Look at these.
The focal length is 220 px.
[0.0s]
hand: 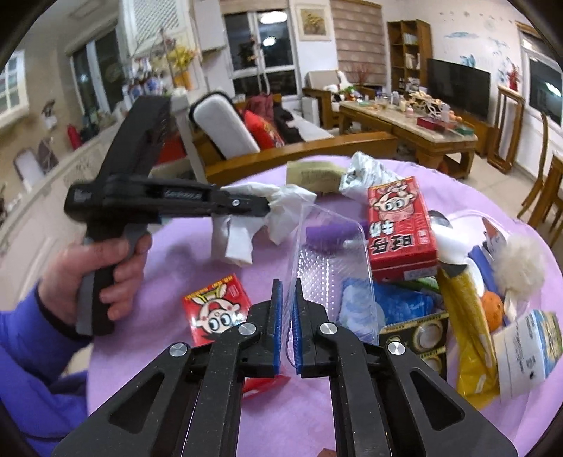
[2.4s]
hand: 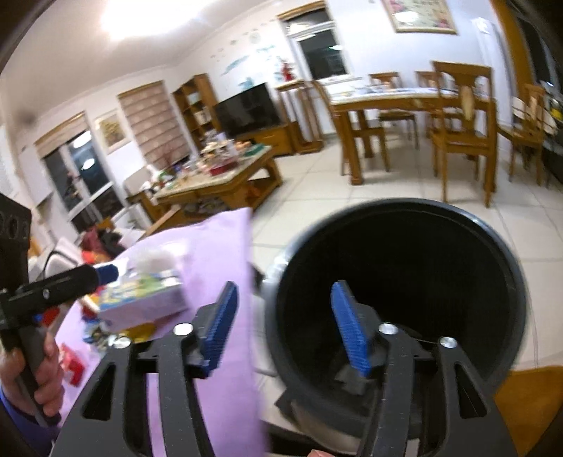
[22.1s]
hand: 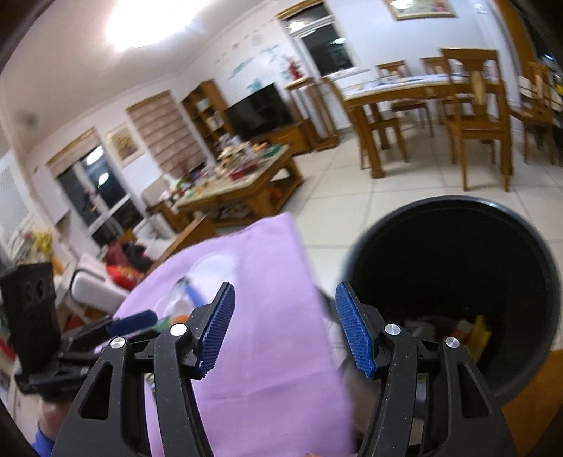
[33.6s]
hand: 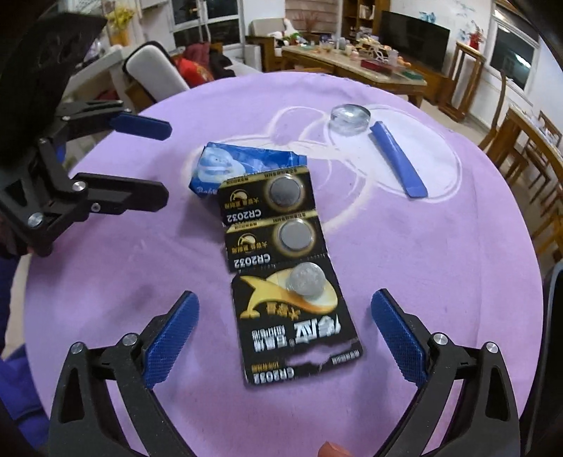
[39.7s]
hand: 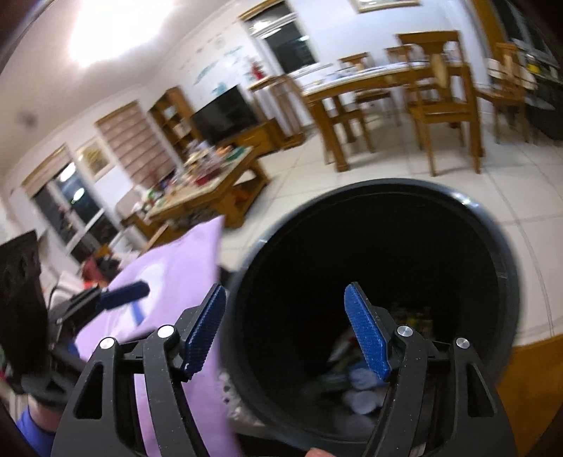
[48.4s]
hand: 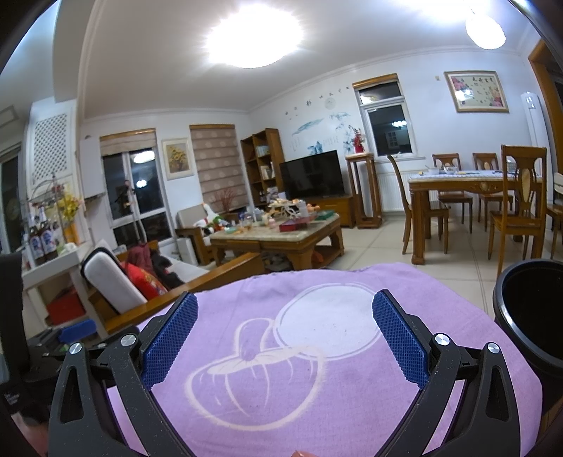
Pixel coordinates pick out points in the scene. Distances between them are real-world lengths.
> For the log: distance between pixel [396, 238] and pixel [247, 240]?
174.9 cm
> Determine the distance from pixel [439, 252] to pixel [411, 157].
172.2 cm
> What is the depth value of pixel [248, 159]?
430.1 cm
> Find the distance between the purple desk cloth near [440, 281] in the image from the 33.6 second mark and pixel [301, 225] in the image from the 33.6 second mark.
11.1 cm
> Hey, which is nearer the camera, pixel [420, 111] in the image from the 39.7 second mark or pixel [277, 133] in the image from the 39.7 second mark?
Pixel [420, 111] in the image from the 39.7 second mark
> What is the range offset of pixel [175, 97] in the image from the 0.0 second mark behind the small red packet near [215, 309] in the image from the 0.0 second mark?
56.9 cm
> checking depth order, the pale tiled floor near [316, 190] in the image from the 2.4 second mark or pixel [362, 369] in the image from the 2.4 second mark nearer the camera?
Pixel [362, 369] in the image from the 2.4 second mark
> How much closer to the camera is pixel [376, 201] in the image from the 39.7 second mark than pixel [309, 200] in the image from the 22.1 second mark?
174.5 cm
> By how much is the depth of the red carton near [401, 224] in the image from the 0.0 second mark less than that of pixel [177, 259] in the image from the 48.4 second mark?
291.2 cm
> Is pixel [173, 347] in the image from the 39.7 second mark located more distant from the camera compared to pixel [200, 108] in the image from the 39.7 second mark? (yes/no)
No
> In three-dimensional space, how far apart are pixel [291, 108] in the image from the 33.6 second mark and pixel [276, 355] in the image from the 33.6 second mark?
27.0 cm
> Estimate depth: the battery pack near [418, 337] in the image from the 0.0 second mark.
12.3 cm
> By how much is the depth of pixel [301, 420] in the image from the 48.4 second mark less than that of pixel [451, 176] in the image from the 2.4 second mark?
135.8 cm
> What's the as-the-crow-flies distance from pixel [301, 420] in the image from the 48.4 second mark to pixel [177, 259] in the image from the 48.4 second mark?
334.5 cm
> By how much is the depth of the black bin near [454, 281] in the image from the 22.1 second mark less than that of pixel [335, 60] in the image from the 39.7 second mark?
201.3 cm
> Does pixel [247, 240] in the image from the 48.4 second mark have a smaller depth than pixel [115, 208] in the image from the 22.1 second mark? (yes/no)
Yes
